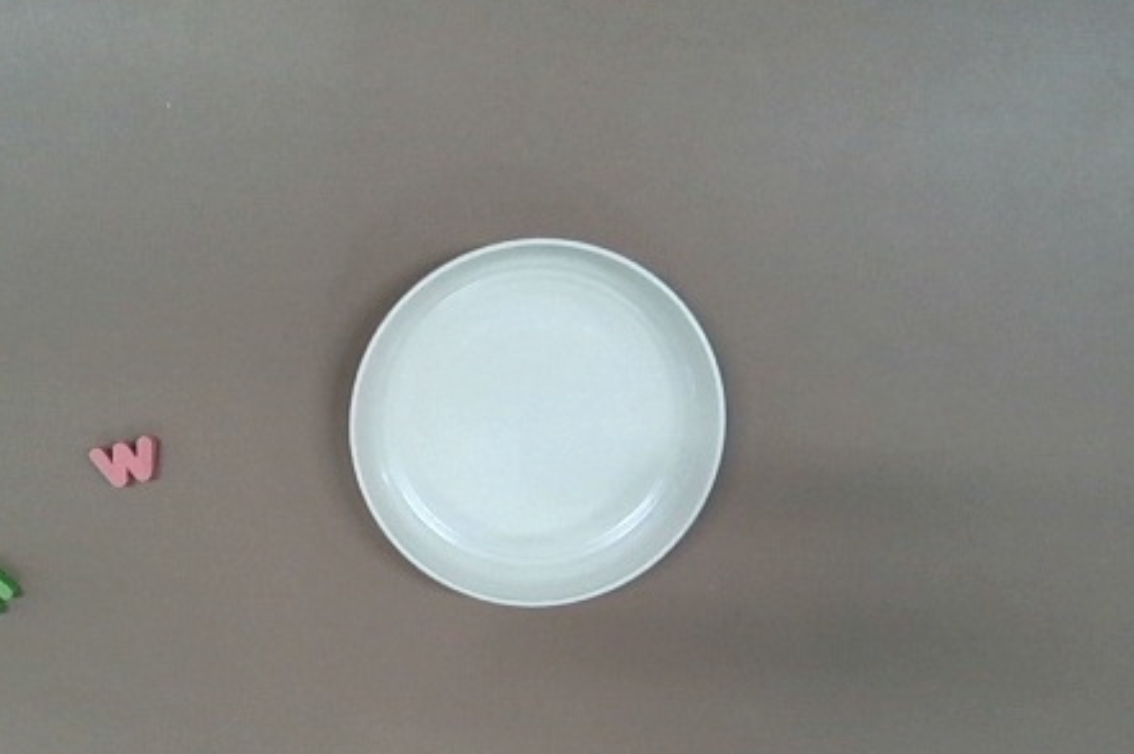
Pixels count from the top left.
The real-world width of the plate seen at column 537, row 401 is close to 19.8 centimeters.
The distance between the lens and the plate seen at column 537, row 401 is 53.8 centimeters.
